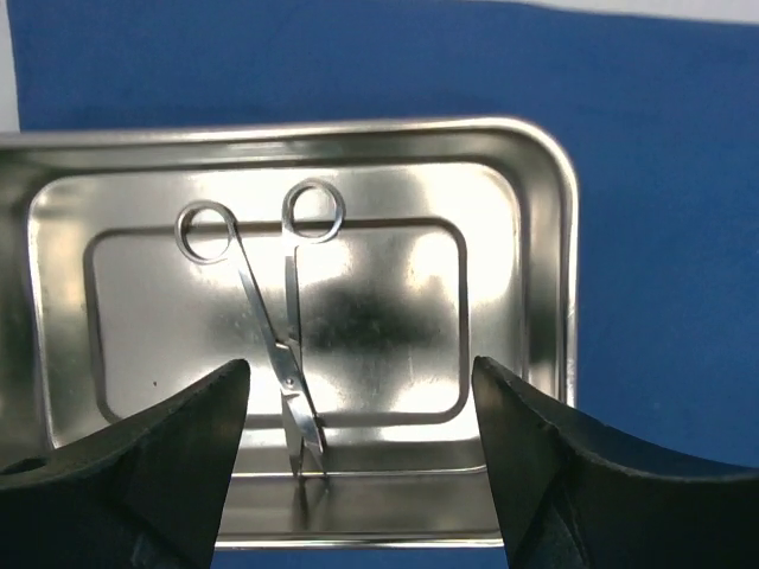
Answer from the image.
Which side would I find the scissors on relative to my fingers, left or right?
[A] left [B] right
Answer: A
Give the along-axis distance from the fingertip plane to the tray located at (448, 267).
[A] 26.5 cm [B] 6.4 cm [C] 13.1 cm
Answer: B
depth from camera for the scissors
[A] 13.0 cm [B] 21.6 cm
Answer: B
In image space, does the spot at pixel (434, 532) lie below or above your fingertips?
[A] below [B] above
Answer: A
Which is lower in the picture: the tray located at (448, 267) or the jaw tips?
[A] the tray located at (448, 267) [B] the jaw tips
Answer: B
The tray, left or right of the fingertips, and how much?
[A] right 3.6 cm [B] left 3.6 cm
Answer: A
